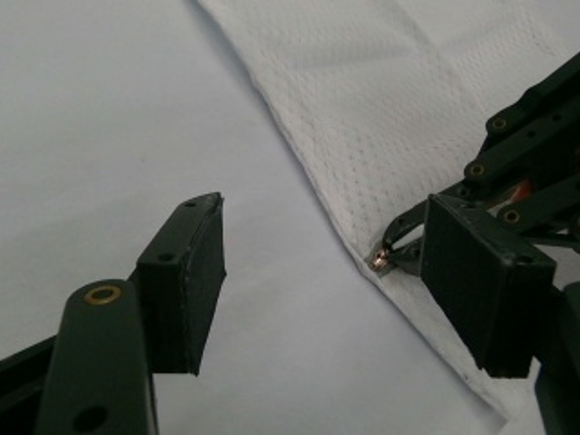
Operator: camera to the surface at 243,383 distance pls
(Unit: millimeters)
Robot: 143 mm
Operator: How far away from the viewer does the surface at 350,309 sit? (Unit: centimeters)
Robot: 16.9 cm
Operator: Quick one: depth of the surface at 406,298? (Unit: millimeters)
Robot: 178 mm
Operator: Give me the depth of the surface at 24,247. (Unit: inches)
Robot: 5.6 in
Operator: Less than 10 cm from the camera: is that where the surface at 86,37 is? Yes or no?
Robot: no
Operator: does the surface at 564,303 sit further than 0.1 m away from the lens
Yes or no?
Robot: no
